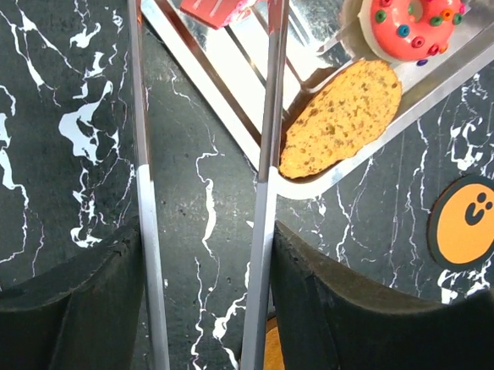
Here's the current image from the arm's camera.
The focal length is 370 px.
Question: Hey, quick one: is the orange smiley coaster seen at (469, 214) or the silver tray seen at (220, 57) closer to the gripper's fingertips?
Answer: the silver tray

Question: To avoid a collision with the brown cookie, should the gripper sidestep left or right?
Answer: left

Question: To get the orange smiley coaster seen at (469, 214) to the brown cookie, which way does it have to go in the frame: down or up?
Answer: up

